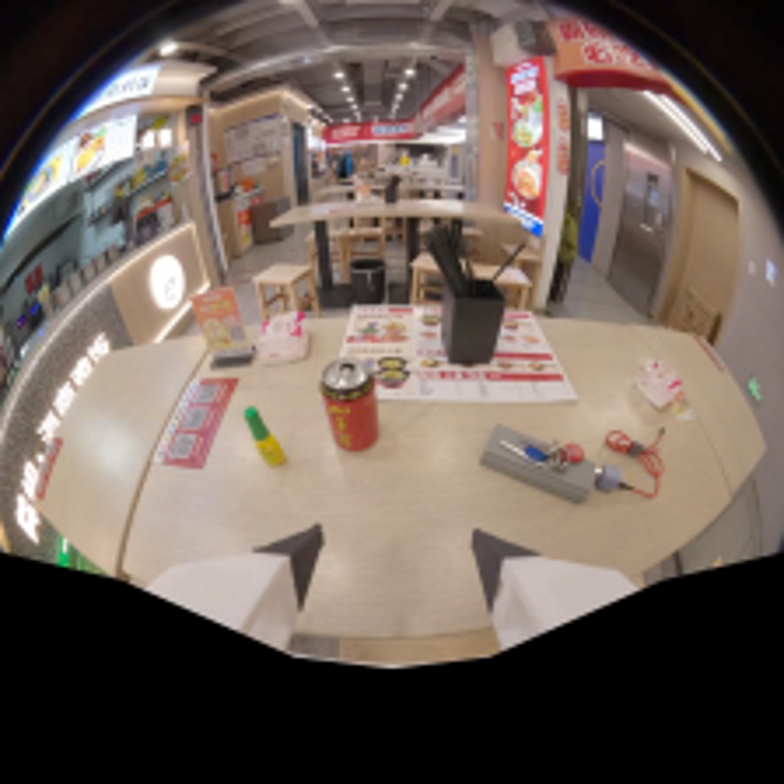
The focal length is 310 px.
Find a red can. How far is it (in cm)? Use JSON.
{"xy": [351, 404], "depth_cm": 33.7}
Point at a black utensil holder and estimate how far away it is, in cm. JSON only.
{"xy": [474, 320], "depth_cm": 45.8}
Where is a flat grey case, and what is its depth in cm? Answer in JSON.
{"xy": [540, 463], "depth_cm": 33.4}
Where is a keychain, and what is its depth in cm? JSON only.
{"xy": [572, 453], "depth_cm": 33.5}
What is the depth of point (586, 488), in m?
0.307
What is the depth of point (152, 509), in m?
0.313
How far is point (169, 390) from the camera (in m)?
0.491
